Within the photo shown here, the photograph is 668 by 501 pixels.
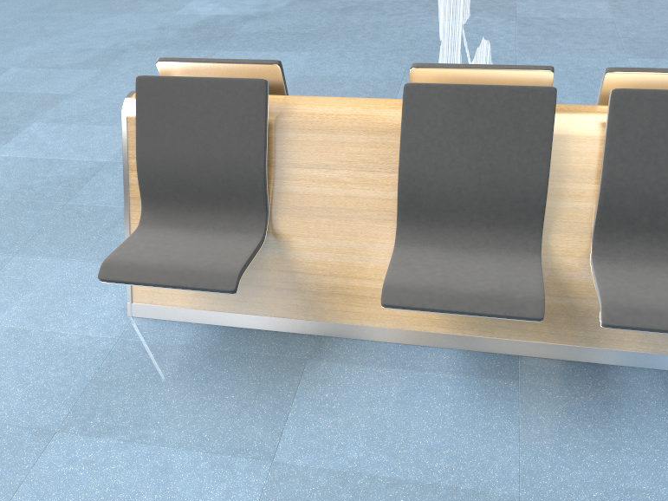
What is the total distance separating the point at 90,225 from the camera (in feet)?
12.0

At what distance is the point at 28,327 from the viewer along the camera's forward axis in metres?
2.98

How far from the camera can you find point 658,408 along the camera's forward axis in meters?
2.51

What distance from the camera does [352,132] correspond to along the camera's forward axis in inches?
106

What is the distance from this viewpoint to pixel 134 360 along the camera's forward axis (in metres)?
2.79

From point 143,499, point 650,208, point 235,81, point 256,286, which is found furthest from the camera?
point 256,286

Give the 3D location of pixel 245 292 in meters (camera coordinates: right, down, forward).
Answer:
(-0.34, 0.16, 2.90)

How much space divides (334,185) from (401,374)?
0.70m

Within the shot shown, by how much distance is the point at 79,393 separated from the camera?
265 cm

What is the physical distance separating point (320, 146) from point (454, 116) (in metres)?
0.48

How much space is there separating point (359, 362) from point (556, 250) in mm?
783

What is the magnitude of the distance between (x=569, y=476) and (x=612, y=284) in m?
0.60

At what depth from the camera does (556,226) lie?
2.64 m

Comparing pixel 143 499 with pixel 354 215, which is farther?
pixel 354 215

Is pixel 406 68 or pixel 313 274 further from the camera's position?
pixel 406 68

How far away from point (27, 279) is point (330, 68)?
2897mm

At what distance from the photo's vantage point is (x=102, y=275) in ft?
8.43

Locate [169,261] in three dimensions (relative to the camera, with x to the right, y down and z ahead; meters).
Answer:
(-0.56, 0.04, 2.59)

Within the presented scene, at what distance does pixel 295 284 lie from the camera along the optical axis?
2.86m

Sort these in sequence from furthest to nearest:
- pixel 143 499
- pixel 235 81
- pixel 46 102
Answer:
pixel 46 102 > pixel 235 81 > pixel 143 499

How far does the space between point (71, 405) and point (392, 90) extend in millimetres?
3153

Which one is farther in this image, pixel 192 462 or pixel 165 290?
pixel 165 290

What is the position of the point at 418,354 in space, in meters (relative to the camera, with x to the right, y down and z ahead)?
(0.30, 0.38, 2.77)
